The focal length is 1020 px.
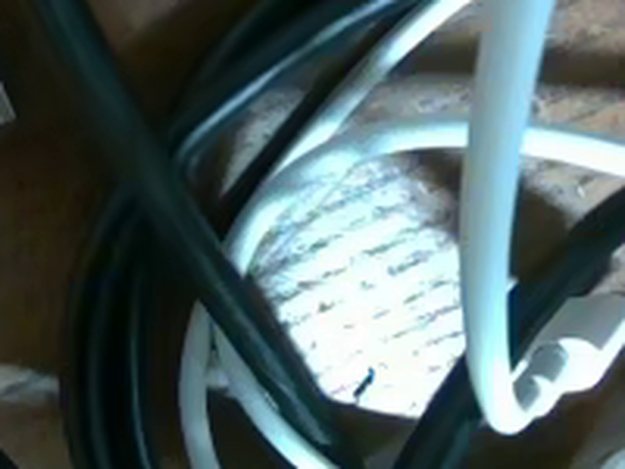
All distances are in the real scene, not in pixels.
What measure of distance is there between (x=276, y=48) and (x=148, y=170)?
0.059 feet

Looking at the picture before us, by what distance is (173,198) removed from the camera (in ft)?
0.30

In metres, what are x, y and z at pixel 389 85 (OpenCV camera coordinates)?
(0.008, -0.015, 0.107)

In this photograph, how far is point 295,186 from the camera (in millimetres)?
104

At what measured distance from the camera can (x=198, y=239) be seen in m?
0.10

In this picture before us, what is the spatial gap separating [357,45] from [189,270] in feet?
0.09

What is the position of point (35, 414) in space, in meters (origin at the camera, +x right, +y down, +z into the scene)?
(-0.031, 0.020, 0.113)

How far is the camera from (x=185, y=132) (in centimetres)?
9.9

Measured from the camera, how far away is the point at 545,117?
0.11m

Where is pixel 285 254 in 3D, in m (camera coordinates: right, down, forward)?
(-0.003, 0.002, 0.113)

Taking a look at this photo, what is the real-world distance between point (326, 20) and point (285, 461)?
5.2cm

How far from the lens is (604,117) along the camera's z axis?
11.4 centimetres

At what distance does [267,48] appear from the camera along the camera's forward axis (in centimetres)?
9.9

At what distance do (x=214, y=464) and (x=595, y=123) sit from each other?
0.06m

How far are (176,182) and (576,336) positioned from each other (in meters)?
0.05

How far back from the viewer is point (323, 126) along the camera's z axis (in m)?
0.10

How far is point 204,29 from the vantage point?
10.2cm
